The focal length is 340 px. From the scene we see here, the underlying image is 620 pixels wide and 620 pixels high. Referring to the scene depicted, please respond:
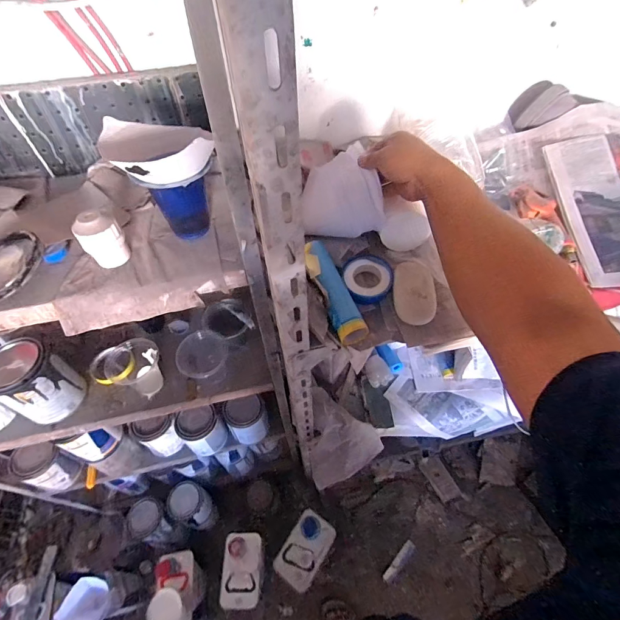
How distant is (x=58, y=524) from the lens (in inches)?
51.88

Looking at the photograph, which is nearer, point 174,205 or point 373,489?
point 174,205

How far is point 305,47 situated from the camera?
0.499 metres

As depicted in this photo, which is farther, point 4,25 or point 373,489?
point 373,489

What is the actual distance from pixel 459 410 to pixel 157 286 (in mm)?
789

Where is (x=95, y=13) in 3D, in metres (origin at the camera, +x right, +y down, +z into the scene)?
(-0.279, -0.387, 0.427)

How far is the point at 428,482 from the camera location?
134.4 centimetres

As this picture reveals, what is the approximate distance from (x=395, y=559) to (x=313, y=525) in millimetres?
458

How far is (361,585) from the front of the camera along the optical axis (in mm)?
1173

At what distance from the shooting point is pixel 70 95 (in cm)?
46.7

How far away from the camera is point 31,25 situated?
418 mm

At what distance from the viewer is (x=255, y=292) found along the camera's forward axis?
1.497 feet

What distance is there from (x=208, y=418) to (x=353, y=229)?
2.105 feet

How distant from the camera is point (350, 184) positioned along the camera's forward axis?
0.492 meters

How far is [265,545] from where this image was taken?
1.269 metres

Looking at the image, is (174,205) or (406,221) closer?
(174,205)

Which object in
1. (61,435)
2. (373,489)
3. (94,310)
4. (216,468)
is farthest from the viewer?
(373,489)

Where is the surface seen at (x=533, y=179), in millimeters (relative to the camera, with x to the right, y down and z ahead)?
(392, -230, 598)

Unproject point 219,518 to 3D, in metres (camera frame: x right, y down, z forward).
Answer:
(-0.341, 0.777, 1.297)

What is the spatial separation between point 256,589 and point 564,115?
1396 millimetres

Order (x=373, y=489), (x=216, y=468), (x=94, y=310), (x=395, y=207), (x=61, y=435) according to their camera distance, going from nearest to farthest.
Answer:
(x=94, y=310), (x=395, y=207), (x=61, y=435), (x=216, y=468), (x=373, y=489)

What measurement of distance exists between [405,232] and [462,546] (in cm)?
125.7

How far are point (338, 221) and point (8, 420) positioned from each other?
0.734 m
